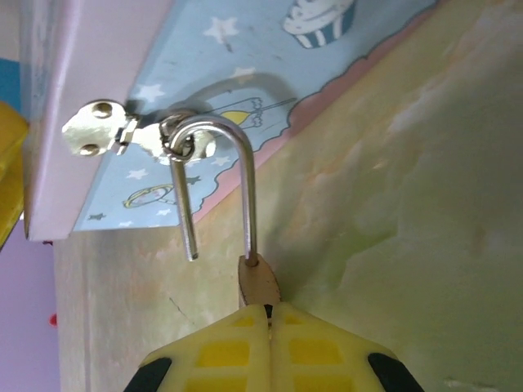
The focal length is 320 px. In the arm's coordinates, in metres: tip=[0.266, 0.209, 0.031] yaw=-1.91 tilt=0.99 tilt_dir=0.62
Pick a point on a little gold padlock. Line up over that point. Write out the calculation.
Little gold padlock: at (258, 285)
Spot straight below the gripper: (319, 307)
Offset right in the image ≈ -0.017 m
Offset up in the image ≈ 0.006 m
Image right, in the arm's axes = (cos(yaw), sin(yaw)) = (cos(-1.91), sin(-1.91)) = (-0.333, -0.943)
Image up, in the arm's axes = (-sin(yaw), cos(yaw)) = (0.943, -0.333)
Move = offset right × image right + offset up × image up = -0.017 × (-0.333, -0.943) + 0.006 × (0.943, -0.333) = (0.011, 0.014) m
New position = tip + move = (0.266, 0.209) + (0.011, 0.014) = (0.277, 0.223) m
Distance to move = √(0.011² + 0.014²) = 0.018 m
Already lined up (within 0.02 m)? 0.018 < 0.02, so yes
